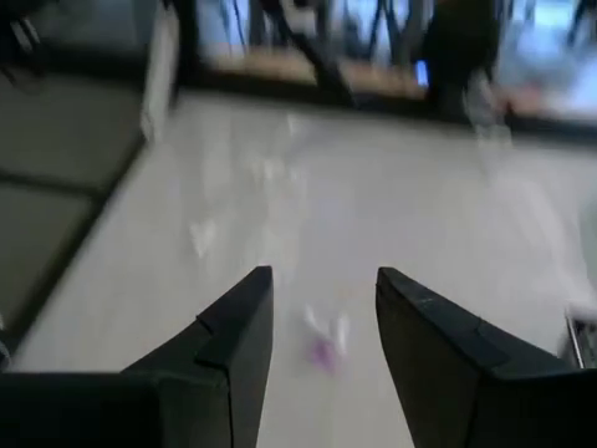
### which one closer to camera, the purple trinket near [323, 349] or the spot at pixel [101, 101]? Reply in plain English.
Looking at the purple trinket near [323, 349] and the spot at pixel [101, 101], the camera sits closer to the purple trinket near [323, 349].

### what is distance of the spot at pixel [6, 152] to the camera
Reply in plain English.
The range from the camera to the spot at pixel [6, 152] is 41.3 cm.

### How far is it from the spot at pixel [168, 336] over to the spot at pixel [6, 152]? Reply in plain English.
Taking depth into account, the spot at pixel [168, 336] and the spot at pixel [6, 152] are 29.1 cm apart.

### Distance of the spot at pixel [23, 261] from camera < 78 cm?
Yep

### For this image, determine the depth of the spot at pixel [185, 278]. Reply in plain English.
The spot at pixel [185, 278] appears at a camera distance of 32.2 cm.

